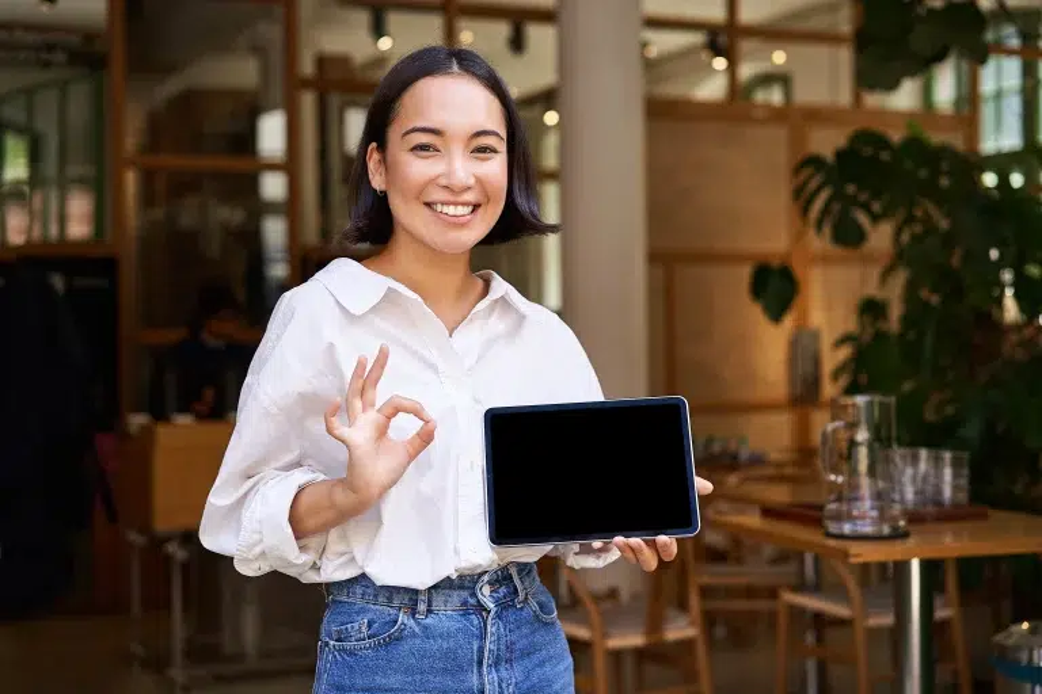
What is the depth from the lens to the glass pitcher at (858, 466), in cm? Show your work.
Opposite edges: (858, 394), (866, 538)
Physical size parallel to the image plane ≈ 36.4 cm
Size in pixels = √((866 − 858)² + (538 − 394)²) = 144 px
Focal length ≈ 1540 px
Distance from the camera = focal length × physical size / size in pixels = 1540 × 36.4 / 144 = 389.3 cm
